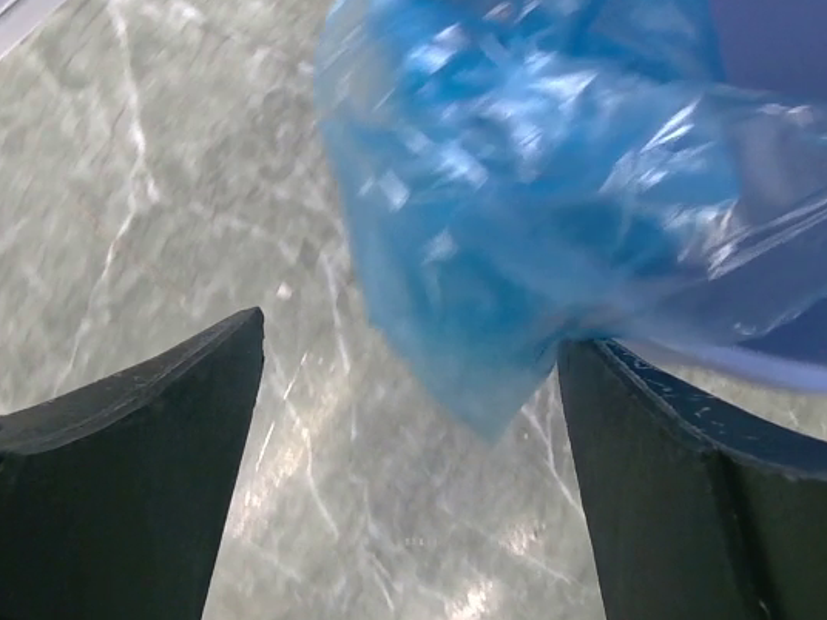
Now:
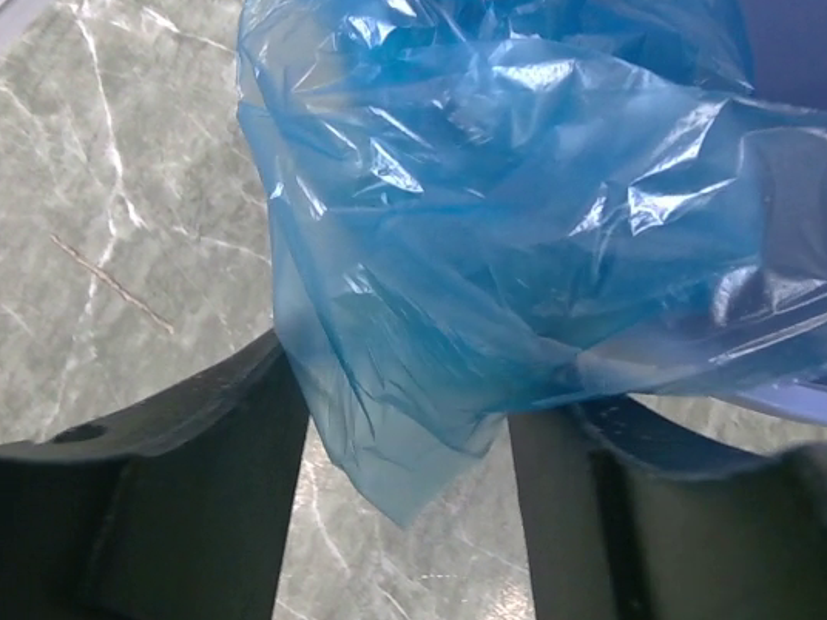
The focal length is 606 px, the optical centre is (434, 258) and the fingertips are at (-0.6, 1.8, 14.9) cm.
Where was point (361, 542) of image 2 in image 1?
[351, 506]
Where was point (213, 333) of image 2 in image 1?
[222, 306]
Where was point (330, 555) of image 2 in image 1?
[321, 518]
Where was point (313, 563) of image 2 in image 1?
[305, 524]
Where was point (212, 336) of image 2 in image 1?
[220, 309]
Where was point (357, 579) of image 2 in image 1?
[344, 540]
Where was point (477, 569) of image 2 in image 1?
[456, 537]
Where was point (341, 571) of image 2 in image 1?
[330, 533]
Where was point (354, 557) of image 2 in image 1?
[343, 520]
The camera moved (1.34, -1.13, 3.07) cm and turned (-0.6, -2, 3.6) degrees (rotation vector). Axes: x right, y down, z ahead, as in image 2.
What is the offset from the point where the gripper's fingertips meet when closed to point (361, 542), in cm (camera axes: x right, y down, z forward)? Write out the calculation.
In image 1: (351, 506)
Lens distortion: small
Without the rotation = (351, 506) rotated by (0.6, 2, -3.6) degrees = (388, 502)
Parallax in y = 502 - 542 = -40 px
Pixels from centre = 502 - 258 = 244 px
Depth = (focal length · move down - pixels from centre · move ahead) / parallax = (606 · (-1.13) - 244 · 3.07) / (-40) = (-684.78 - 749.08) / (-40) = -1433.86 / (-40) = 35.8 cm
Right of the camera = (x - centre x) · depth / focal length = (361 - 434) · 35.8 / 606 = -4.3 cm
Down from the camera = (y - centre y) · depth / focal length = (542 - 258) · 35.8 / 606 = 16.8 cm
From the fingertips = (right, down, depth) - fingertips = (-4.3, 16.8, 35.8) - (-0.6, 1.8, 14.9) = (-3.7, 15.0, 20.9) cm
Between the fingers? no
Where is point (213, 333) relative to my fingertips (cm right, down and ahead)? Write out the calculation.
In image 1: (222, 306)
Lens distortion: small
Without the rotation = (222, 306) rotated by (0.6, 2, -3.6) degrees = (249, 312)
Parallax in x = 249 - 213 = 36 px
Pixels from centre = 249 - 434 = -185 px
Depth = (focal length · move right - pixels from centre · move ahead) / parallax = (606 · 1.34 - (-185) · 3.07) / 36 = (812.04 - (-567.95)) / 36 = 1379.99 / 36 = 38.3 cm
Right of the camera = (x - centre x) · depth / focal length = (213 - 434) · 38.3 / 606 = -14.0 cm
Down from the camera = (y - centre y) · depth / focal length = (333 - 258) · 38.3 / 606 = 4.7 cm
From the fingertips = (right, down, depth) - fingertips = (-14.0, 4.7, 38.3) - (-0.6, 1.8, 14.9) = (-13.4, 2.9, 23.4) cm
Between the fingers? no
